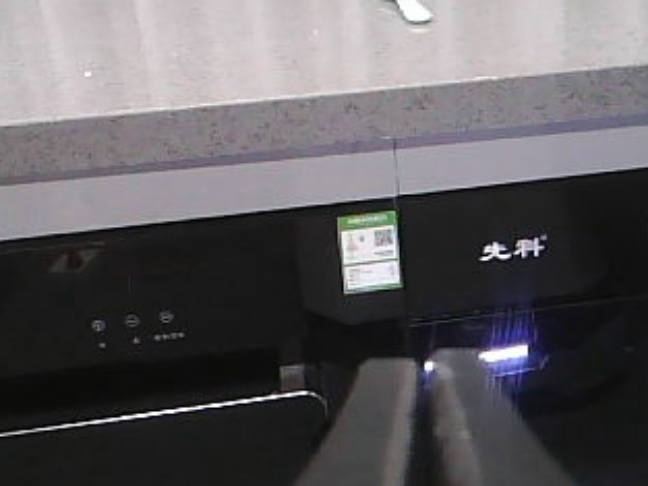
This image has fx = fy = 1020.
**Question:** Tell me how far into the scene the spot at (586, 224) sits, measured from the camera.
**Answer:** Its depth is about 78.8 centimeters.

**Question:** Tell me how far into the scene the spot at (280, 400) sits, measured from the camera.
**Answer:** Its depth is about 80.9 centimeters.

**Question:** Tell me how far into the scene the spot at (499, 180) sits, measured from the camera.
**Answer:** Its depth is about 76.6 centimeters.

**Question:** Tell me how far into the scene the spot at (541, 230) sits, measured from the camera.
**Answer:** Its depth is about 78.8 centimeters.

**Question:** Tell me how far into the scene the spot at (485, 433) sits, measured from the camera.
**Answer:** Its depth is about 9.8 centimeters.

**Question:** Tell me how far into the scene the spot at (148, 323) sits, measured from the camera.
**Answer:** Its depth is about 79.5 centimeters.

